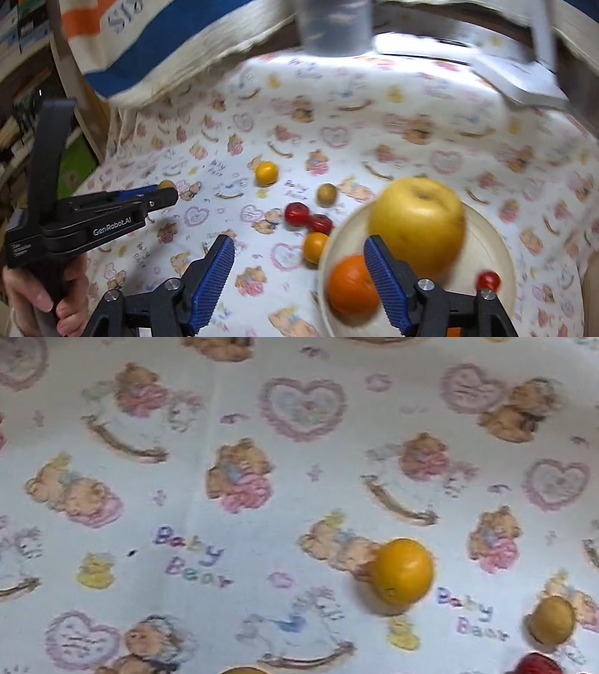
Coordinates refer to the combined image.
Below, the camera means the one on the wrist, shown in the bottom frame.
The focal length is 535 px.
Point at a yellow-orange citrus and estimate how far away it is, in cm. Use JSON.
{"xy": [401, 571], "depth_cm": 21.7}
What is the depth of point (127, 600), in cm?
21.2
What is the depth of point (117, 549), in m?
0.228
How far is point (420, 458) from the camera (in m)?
0.233
